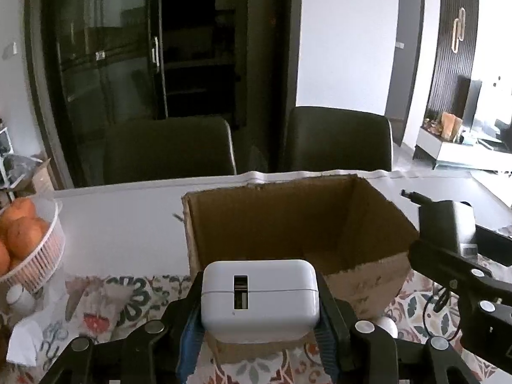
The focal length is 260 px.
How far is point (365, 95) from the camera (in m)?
1.357
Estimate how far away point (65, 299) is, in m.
0.247
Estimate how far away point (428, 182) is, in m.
0.637
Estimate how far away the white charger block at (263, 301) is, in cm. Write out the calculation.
True span ≈ 4.1 cm
Opposite edges: (200, 303), (319, 301)
Apparent span = √((319 - 200)² + (303 - 301)²) = 119 px
Depth = focal length · true span / apparent span = 260 · 4.1 / 119 = 9.0 cm
